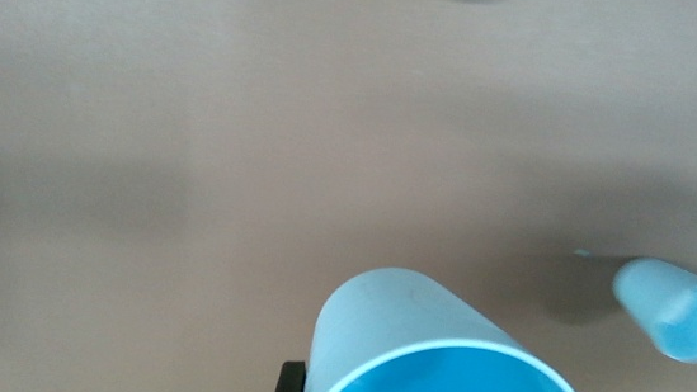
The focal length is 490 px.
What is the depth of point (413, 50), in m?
0.422
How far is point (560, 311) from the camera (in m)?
0.518
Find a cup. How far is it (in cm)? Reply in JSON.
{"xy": [688, 315], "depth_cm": 45.6}
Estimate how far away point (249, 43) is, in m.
0.414
